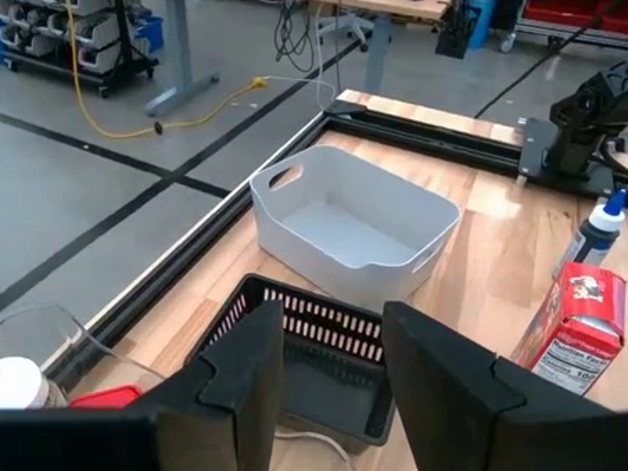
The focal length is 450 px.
### Along the approach axis only, how far from the fingertips to the white lid near (6, 385) (cm)? Return JSON.
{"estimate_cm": 10.9}

### Does the robot need to move its hand up or down, as its camera sees things, to point at the white lid near (6, 385)? Return JSON.
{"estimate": "down"}

### What's the left-right separation from the fingertips to the white lid near (6, 385) (cm)? Return JSON. Count right as positive.
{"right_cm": -17.1}

